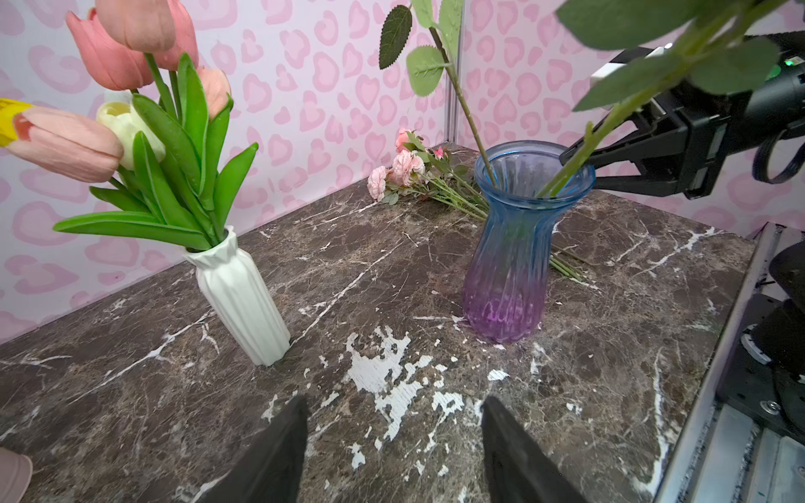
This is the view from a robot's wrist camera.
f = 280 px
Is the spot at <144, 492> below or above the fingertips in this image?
Below.
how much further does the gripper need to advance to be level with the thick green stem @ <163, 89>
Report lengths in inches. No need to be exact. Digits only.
6
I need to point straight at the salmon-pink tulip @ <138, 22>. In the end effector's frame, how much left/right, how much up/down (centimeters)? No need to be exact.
left by 14, then up by 12
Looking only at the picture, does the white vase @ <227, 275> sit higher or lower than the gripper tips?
Higher.
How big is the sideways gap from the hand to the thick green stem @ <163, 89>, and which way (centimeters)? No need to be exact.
left by 16
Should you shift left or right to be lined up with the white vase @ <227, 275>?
left
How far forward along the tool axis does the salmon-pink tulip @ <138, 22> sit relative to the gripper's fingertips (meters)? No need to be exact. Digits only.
0.12
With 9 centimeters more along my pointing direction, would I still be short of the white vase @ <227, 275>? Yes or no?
Yes.
